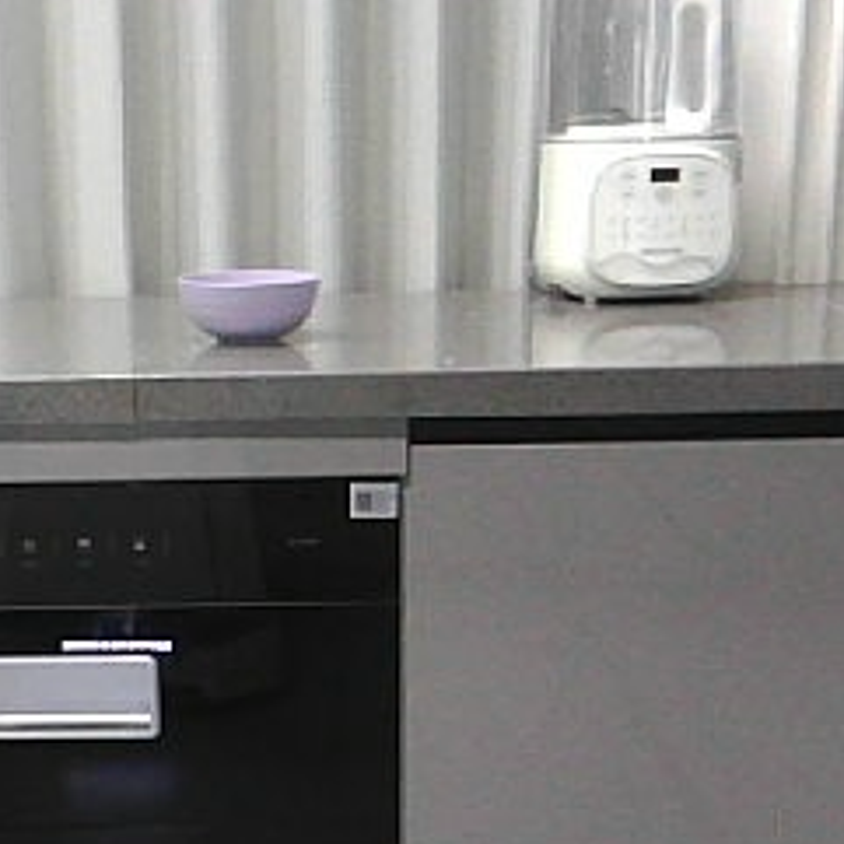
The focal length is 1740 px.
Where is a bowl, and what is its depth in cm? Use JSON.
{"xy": [246, 302], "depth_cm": 152.5}
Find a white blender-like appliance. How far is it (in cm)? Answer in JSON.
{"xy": [642, 134], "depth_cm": 176.1}
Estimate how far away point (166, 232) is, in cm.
201.4
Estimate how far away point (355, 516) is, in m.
1.440
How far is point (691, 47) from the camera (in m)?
1.767
